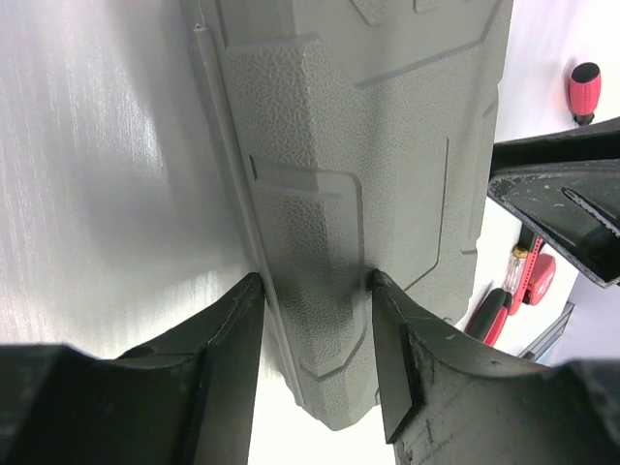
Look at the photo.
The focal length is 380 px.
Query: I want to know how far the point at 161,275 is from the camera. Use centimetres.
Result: 13.8 cm.
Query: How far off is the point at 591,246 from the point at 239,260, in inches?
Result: 6.8 in.
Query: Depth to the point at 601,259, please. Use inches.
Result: 7.3 in.
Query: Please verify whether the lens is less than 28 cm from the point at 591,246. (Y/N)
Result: Y.
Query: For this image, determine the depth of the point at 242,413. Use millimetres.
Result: 105 mm.
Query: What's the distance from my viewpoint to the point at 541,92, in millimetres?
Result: 297 mm.
